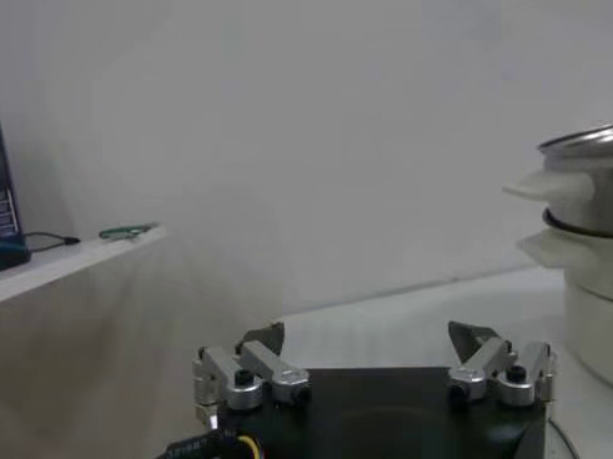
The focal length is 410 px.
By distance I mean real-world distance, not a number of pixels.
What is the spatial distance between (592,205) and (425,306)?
13.63 inches

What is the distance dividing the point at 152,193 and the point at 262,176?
198 mm

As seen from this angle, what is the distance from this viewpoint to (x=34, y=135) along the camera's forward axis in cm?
75.8

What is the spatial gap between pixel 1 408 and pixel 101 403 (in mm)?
208

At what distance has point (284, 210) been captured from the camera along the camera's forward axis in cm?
71.3

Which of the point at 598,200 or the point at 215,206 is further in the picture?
the point at 215,206

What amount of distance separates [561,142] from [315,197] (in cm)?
38.5

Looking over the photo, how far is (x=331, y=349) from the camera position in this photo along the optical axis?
1.806ft

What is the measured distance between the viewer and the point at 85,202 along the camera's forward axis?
30.11 inches

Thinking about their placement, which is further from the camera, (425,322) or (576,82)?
(576,82)

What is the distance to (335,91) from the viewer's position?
665 millimetres

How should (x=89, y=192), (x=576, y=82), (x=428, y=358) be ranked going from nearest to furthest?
(x=428, y=358) < (x=576, y=82) < (x=89, y=192)

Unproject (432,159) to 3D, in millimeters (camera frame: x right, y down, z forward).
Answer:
(207, -115, 660)

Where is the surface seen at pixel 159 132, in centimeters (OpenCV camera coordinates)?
(-24.8, -16.3, 72.3)

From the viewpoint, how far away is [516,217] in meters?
0.654

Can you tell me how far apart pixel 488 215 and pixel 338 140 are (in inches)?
10.94

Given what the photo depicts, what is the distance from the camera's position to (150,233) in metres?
0.578

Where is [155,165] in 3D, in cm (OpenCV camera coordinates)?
(-25.8, -11.0, 73.4)

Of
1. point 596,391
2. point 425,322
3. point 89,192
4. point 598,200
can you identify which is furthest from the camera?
point 89,192

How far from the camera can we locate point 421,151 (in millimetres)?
661

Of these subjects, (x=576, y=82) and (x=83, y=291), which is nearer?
(x=576, y=82)

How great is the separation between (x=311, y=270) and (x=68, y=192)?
45.4 cm

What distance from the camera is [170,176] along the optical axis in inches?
28.86
